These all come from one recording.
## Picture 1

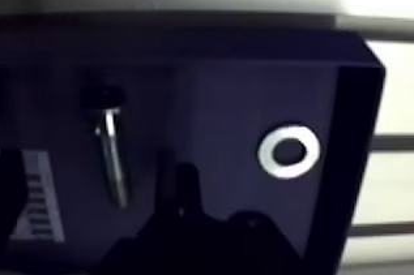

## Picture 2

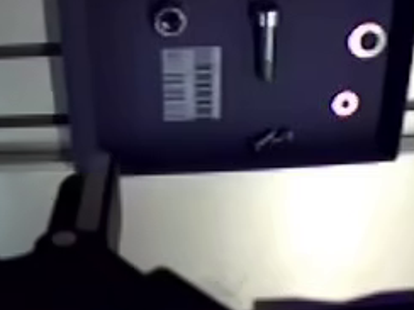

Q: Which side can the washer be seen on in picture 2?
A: right
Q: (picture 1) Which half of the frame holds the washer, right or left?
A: right
